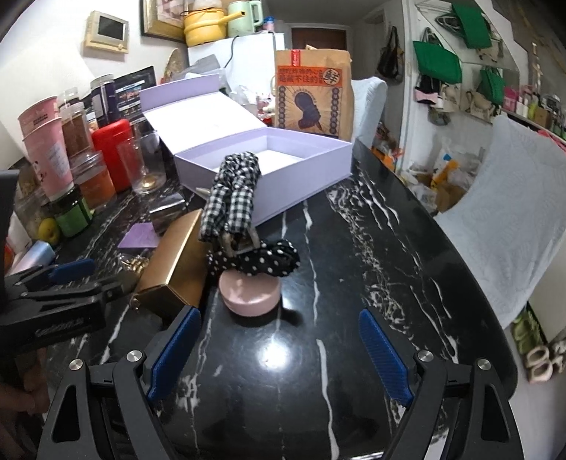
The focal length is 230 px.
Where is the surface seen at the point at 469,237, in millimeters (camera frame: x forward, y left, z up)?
(562, -603, -14)

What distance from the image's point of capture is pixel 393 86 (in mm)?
1836

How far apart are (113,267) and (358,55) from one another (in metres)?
3.77

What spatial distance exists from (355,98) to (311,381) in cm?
79.5

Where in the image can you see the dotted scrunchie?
[263,256]

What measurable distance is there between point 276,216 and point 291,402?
214 millimetres

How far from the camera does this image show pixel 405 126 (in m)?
1.71

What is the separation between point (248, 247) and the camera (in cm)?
15.8

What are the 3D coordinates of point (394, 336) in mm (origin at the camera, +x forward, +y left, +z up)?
(75, -44, -41)

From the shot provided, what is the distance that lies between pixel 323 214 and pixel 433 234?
0.15 meters

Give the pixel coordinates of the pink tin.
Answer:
(250, 297)

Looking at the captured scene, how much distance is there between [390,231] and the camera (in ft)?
0.83

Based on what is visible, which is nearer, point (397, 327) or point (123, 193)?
point (397, 327)

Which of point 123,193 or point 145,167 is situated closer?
point 145,167

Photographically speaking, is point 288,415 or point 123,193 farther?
point 123,193

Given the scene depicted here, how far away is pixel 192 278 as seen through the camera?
171 mm

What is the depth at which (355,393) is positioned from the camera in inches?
4.57

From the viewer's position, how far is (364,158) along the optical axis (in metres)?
0.46

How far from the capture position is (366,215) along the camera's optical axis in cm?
28.2

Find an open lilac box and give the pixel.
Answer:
[270, 165]
